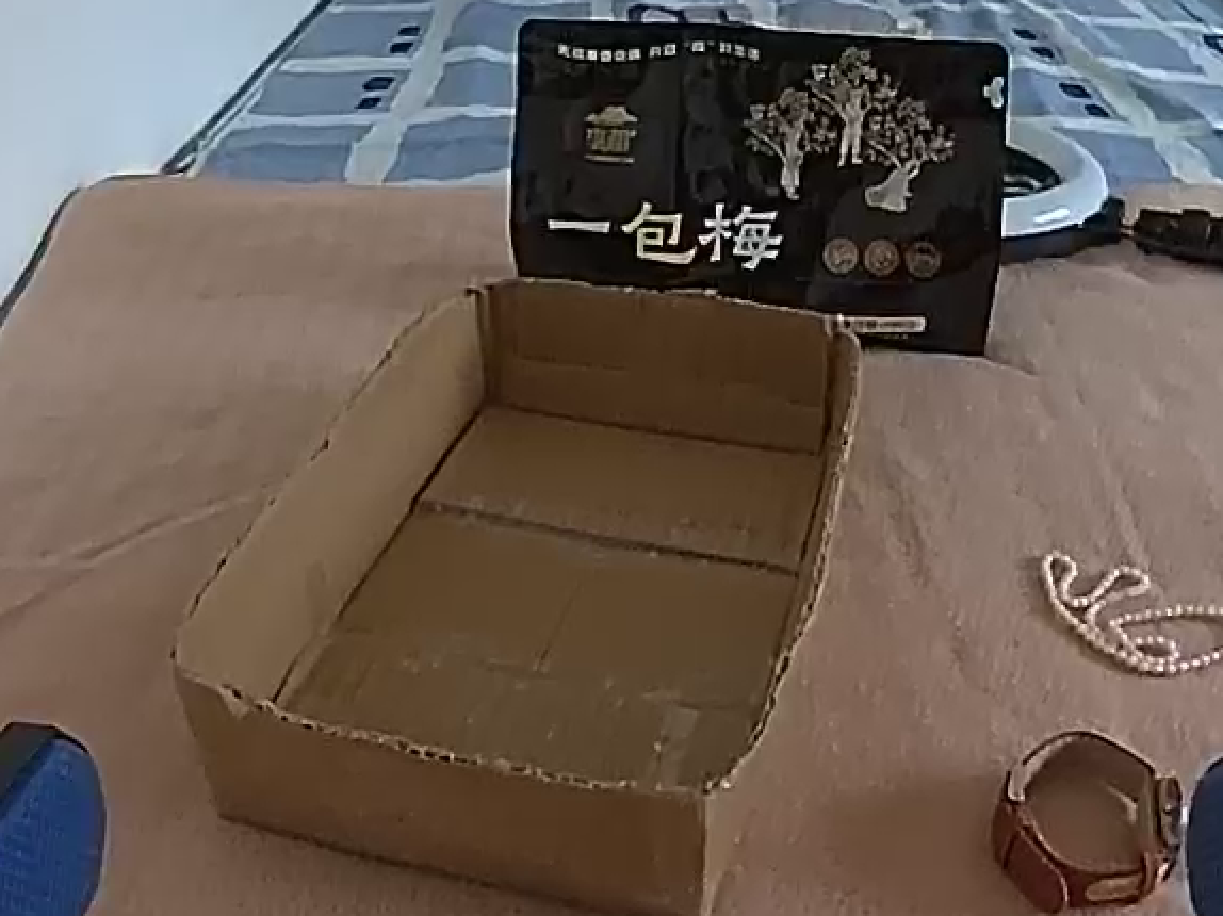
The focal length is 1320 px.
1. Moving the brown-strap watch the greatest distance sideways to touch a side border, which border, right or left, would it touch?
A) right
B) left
B
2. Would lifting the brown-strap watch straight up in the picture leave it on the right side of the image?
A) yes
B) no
A
